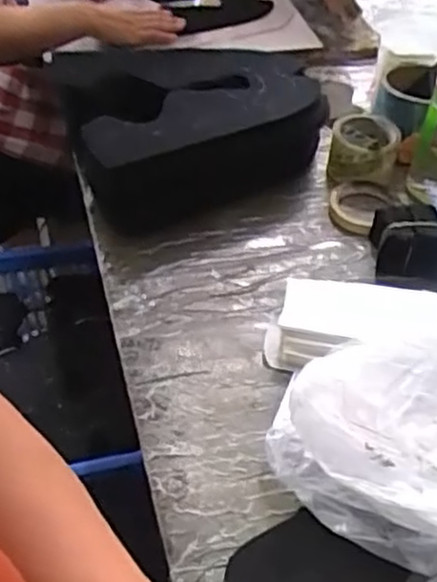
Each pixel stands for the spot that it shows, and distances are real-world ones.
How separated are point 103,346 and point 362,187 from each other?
0.409 metres

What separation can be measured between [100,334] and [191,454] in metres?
0.379

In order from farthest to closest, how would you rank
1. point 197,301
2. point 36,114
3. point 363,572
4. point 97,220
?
point 36,114, point 97,220, point 197,301, point 363,572

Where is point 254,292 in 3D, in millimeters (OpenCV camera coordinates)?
(41, 2, 831)

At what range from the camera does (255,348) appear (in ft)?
2.539

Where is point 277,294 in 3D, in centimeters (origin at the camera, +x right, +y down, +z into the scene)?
(6.8, 0.4, 84.0)

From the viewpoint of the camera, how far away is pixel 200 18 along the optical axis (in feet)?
3.953

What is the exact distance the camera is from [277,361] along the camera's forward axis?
2.500ft

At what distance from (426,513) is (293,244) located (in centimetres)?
41.7

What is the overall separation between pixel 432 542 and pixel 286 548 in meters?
0.121

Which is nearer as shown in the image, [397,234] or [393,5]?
[397,234]

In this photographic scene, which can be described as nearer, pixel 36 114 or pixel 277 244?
pixel 277 244

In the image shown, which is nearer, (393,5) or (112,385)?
(112,385)

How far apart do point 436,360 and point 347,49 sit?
2.447 feet

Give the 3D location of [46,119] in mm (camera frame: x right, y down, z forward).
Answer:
(-267, -267, 1175)

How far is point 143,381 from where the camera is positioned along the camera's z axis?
0.737 meters

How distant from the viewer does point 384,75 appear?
100.1 cm

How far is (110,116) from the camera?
0.853m

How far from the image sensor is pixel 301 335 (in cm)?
74.1

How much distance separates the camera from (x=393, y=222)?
2.803 ft

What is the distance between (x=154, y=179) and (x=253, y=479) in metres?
0.395

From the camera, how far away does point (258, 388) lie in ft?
2.441

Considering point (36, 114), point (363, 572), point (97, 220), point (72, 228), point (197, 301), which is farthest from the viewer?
point (72, 228)
